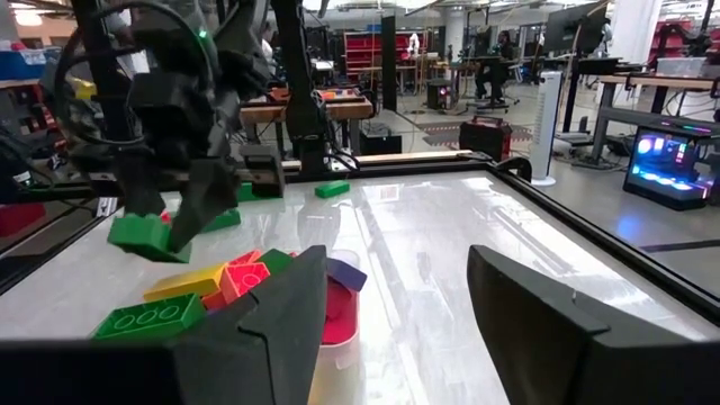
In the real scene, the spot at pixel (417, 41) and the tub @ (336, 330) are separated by 4.66 m, point to point.
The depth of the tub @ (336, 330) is 0.25 m.
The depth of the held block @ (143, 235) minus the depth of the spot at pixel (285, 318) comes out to 0.20 m.
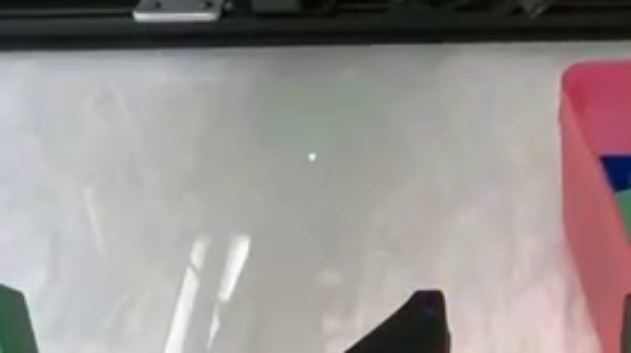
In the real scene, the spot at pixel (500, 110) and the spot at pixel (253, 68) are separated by 0.14 m, point to point.
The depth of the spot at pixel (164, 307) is 0.29 m.
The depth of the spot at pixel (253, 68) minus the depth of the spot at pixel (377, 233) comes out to 0.12 m.
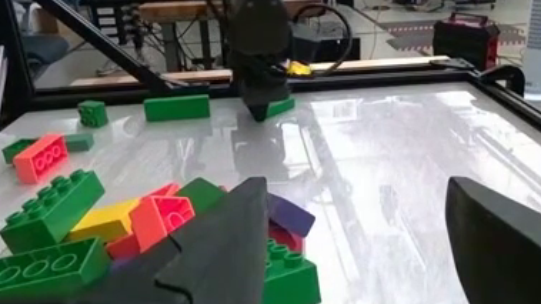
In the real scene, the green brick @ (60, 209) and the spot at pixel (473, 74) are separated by 0.68 m, point to point.
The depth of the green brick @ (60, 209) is 0.29 m.
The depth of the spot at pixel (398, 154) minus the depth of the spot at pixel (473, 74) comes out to -0.22 m.
